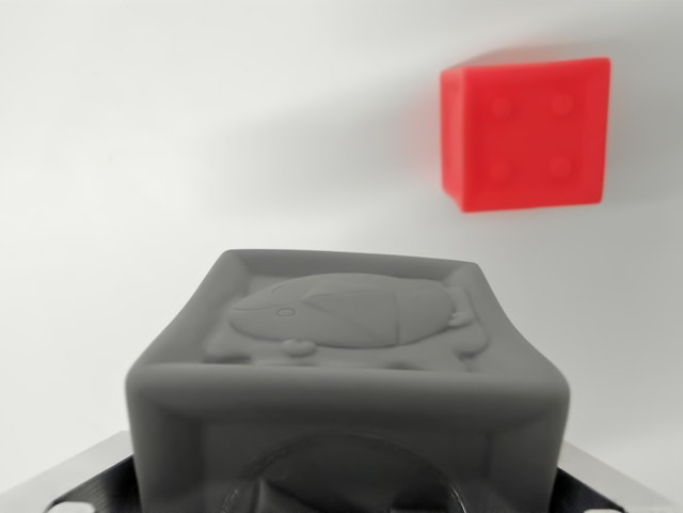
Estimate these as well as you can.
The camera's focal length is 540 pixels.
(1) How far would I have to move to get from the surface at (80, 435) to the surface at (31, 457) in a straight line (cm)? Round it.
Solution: Around 3 centimeters.
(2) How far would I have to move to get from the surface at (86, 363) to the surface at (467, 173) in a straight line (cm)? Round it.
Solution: Around 22 centimeters.
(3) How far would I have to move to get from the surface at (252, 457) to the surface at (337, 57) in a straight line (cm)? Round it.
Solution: Around 21 centimeters.
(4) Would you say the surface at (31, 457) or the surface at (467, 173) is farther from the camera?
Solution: That would be the surface at (31, 457).
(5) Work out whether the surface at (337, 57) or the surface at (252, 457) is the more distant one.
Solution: My answer is the surface at (337, 57).
